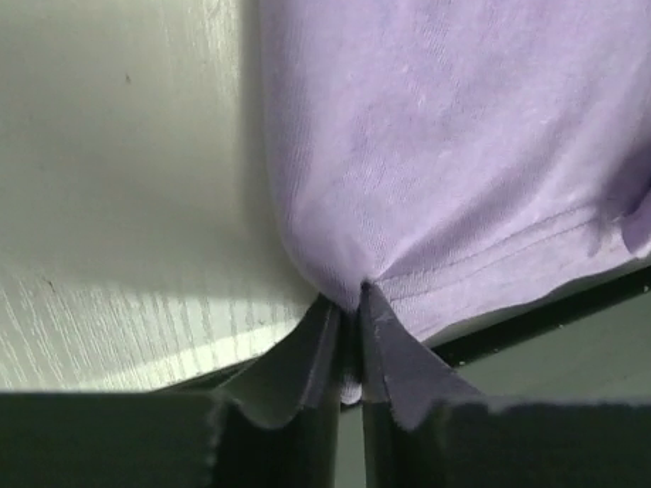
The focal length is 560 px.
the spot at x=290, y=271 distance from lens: 6 in.
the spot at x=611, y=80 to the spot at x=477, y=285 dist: 3 in.
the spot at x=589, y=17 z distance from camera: 5 in.
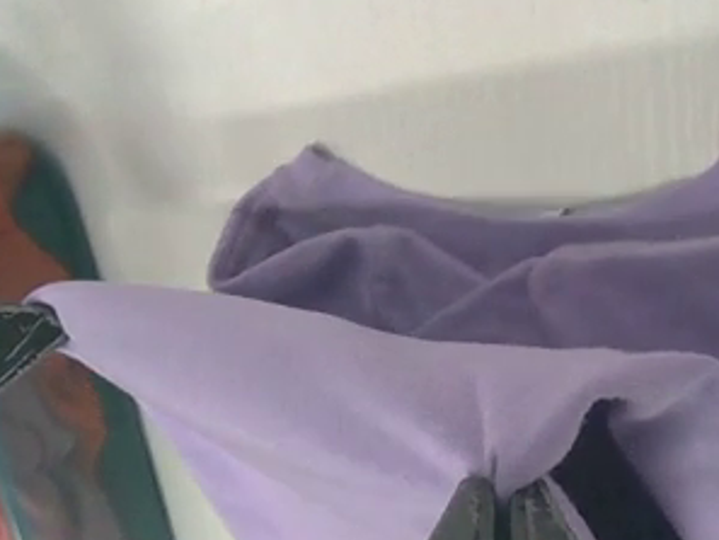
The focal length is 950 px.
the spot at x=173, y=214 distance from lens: 18 in.
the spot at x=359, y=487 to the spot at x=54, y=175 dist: 16 in.
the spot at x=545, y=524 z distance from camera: 4 in.
